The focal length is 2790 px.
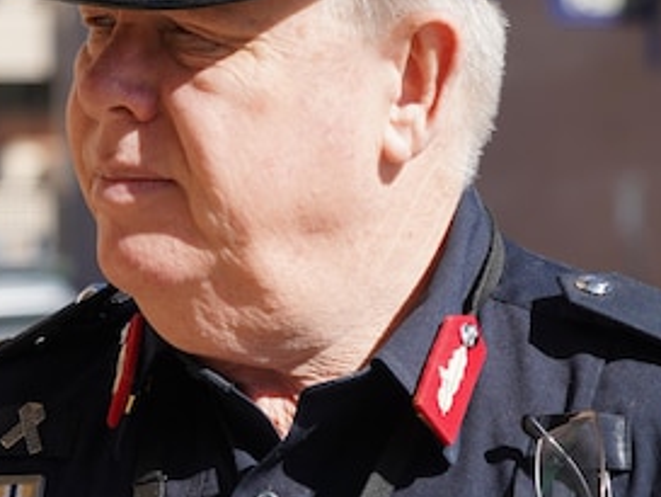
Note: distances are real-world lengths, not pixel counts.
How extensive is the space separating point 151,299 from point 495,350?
319 mm

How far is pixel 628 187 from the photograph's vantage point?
2833 centimetres

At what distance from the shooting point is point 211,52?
250 centimetres

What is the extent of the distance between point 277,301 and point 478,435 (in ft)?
0.71

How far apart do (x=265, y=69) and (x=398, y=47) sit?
13 cm

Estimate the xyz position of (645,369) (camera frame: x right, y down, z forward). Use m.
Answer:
(0.28, 0.11, 2.49)

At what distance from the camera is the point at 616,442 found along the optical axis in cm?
241

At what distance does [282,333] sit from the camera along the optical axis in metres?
2.54

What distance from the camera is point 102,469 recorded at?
2602mm

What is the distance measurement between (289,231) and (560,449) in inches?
12.3

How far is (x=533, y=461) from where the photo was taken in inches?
96.2

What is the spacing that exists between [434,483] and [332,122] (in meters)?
0.33

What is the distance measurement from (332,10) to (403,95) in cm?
11

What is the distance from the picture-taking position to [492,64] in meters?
2.64

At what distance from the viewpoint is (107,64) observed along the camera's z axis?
254 cm

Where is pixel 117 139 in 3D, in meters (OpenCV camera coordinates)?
(-0.19, -0.10, 2.53)

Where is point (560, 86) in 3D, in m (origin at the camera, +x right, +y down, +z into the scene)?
(2.40, -1.70, 29.35)

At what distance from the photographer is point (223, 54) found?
2491 millimetres
